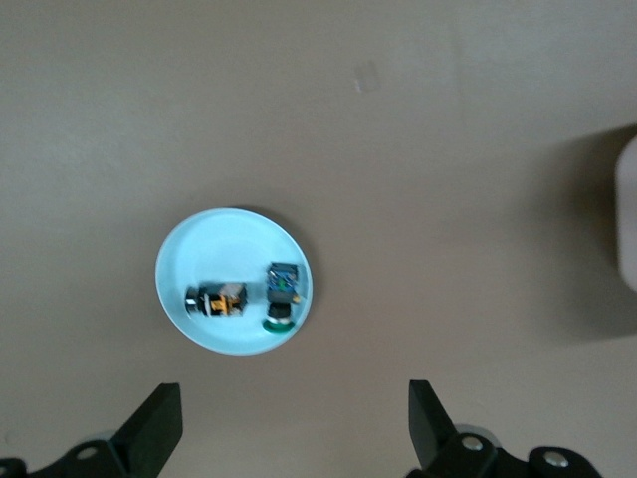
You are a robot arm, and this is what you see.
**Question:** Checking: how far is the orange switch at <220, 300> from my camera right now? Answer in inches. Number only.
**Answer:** 17.4

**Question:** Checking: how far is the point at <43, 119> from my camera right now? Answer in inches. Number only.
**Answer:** 16.9

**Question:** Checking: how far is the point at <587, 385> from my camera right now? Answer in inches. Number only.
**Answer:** 19.7

